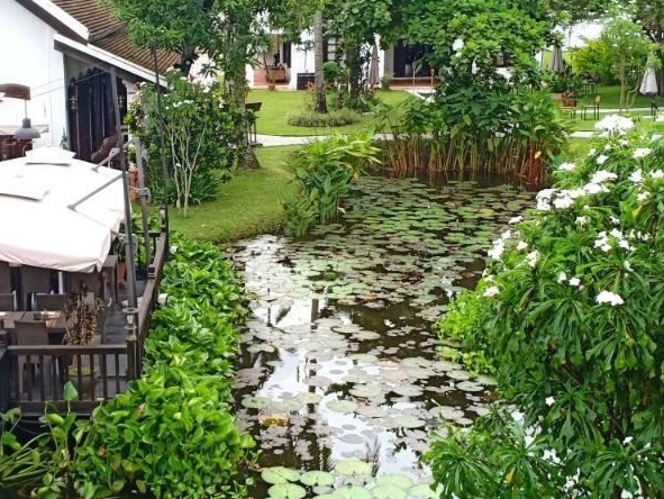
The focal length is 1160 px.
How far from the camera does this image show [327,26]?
31.0 metres

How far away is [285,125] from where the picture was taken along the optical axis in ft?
116

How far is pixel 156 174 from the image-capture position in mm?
23431

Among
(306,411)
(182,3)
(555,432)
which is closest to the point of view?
(555,432)

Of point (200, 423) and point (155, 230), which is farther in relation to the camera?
point (155, 230)

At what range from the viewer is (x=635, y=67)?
3913 centimetres

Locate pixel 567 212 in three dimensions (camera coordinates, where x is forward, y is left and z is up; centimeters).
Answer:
(715, -142, 22)

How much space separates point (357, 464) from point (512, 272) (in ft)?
19.5

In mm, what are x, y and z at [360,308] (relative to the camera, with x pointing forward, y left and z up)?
(17648, -415, -888)

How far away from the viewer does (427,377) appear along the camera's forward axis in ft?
48.8

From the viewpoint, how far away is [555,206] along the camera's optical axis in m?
7.15

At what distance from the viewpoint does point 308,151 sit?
927 inches

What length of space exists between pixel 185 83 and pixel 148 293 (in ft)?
34.7

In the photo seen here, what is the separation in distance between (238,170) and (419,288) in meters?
9.67

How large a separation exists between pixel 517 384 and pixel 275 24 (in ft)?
61.3

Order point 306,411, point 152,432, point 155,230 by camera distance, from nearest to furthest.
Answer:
point 152,432
point 306,411
point 155,230

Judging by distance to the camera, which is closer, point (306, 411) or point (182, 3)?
point (306, 411)

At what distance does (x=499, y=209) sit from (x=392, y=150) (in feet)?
14.6

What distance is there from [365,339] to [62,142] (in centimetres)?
1078

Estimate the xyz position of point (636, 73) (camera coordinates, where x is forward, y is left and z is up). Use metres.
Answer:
(39.14, -10.04, 5.83)

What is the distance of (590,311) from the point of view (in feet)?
20.8

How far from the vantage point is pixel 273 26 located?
24.8 metres

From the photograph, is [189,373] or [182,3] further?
[182,3]
